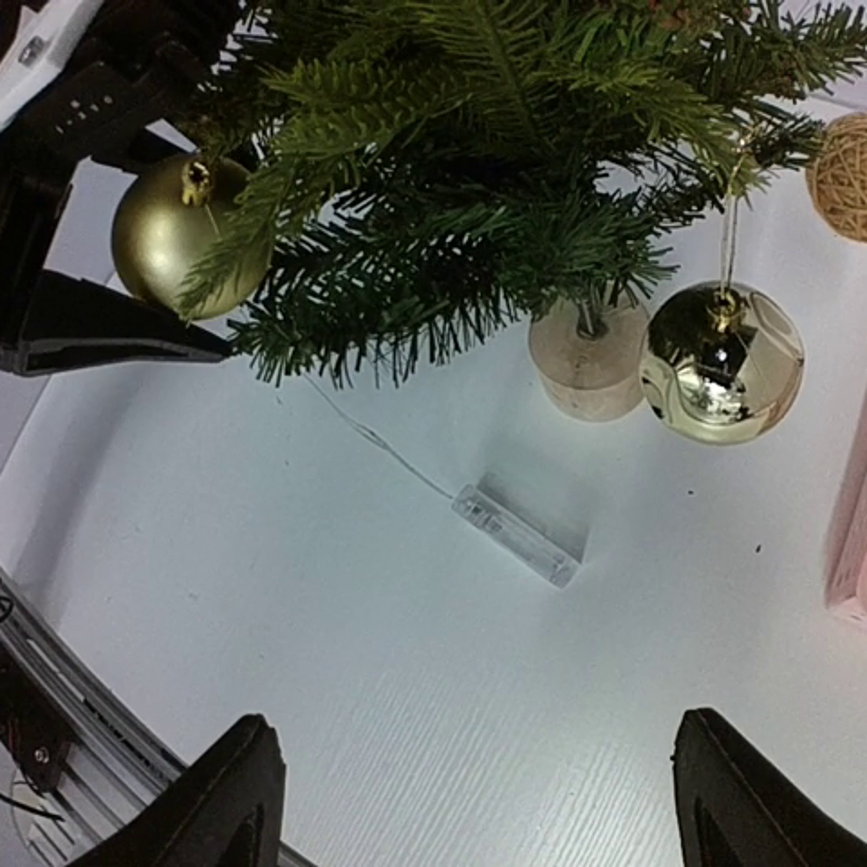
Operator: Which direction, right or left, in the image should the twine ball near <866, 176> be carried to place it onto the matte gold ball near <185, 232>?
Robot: left
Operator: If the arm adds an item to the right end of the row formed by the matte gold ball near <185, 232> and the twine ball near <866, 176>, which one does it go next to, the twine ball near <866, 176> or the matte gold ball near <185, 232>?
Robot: the twine ball
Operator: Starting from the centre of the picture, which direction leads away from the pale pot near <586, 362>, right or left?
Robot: left
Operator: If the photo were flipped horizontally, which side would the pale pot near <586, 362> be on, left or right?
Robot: left
